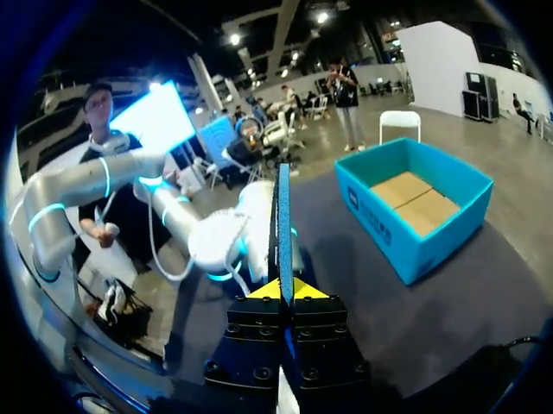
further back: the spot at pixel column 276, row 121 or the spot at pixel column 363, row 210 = spot at pixel column 276, row 121
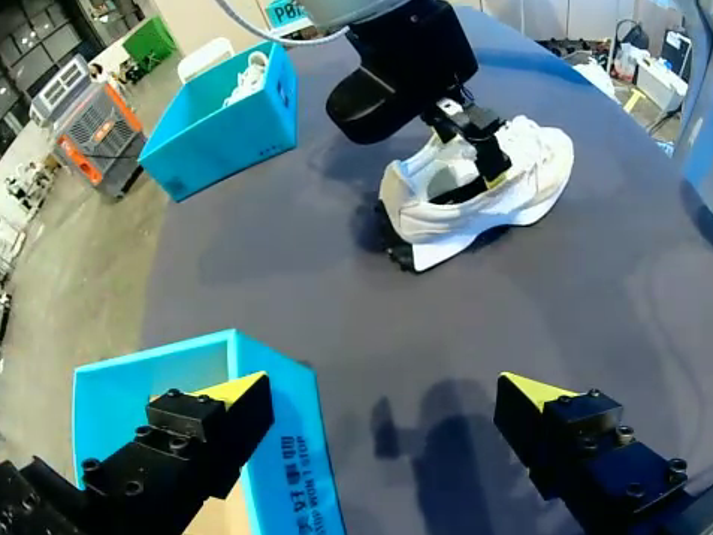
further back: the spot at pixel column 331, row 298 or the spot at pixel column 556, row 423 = spot at pixel column 331, row 298
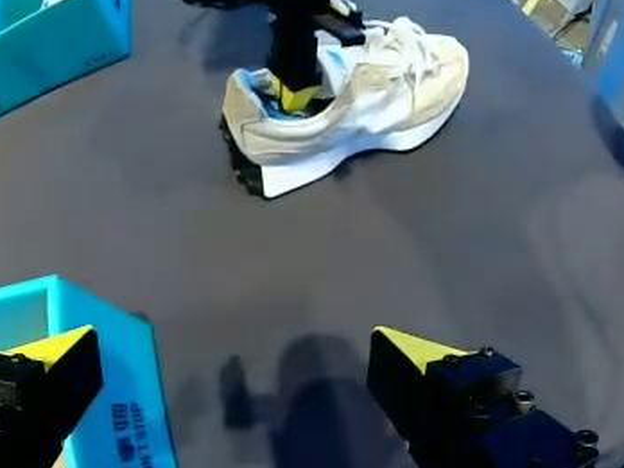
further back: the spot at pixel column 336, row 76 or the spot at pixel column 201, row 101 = spot at pixel column 201, row 101
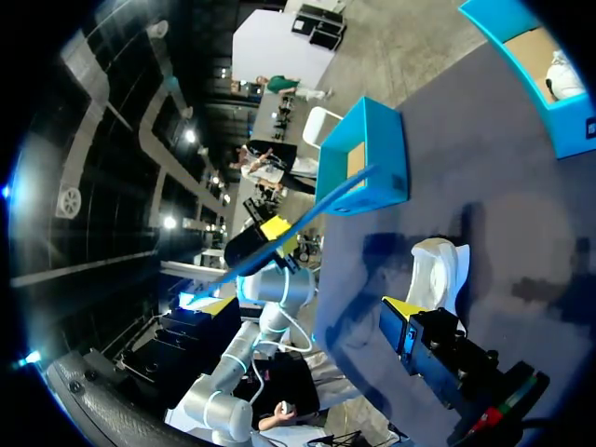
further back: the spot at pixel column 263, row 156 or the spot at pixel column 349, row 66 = spot at pixel column 349, row 66
